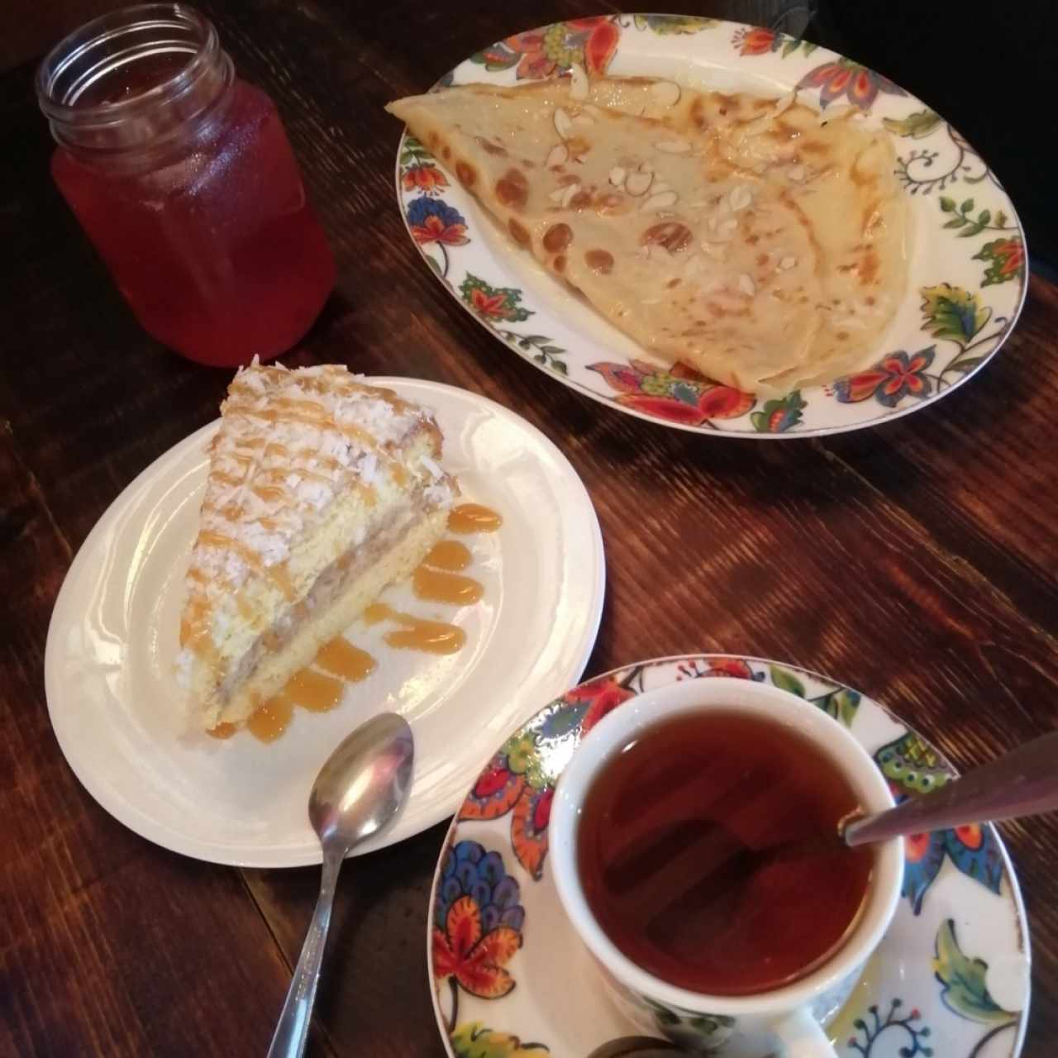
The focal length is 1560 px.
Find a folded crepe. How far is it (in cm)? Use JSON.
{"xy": [692, 215], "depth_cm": 60.7}
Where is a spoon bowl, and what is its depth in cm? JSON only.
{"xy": [363, 782], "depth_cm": 44.6}
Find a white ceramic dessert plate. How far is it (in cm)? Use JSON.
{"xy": [417, 687], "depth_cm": 47.6}
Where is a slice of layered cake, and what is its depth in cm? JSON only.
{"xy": [301, 526], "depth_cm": 48.6}
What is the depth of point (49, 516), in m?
0.55
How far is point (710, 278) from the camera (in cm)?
58.4
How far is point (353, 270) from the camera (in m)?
0.60
